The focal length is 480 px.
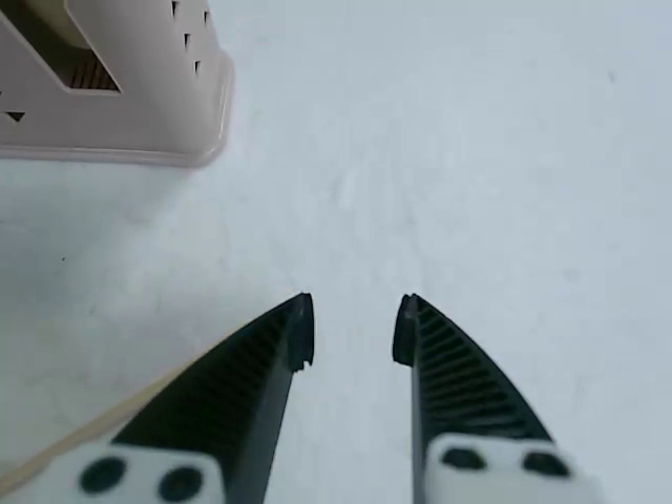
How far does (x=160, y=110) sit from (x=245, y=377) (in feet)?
0.466

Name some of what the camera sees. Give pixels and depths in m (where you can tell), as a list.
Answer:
- chopstick [63,450]
- basket [127,95]: 0.190 m

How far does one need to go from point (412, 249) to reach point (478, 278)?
3.4 cm

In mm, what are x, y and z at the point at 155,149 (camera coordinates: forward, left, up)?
(234, 85, 47)

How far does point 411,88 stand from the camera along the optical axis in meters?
0.256

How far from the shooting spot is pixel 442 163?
24.3 centimetres

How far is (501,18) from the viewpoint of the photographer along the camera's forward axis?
27.0 cm

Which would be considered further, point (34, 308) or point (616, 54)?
point (616, 54)

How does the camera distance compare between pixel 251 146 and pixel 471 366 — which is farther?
pixel 251 146

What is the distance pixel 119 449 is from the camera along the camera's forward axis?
0.249ft

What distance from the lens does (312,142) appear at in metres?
0.246

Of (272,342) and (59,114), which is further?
(59,114)

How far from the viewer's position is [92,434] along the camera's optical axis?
201 millimetres

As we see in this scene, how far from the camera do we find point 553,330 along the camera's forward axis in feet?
0.717

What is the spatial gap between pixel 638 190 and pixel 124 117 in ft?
0.809

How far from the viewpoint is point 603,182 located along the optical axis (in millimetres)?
240

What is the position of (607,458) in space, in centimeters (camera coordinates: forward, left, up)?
(20.3, -11.8, -9.0)

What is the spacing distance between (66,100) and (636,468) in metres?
0.283
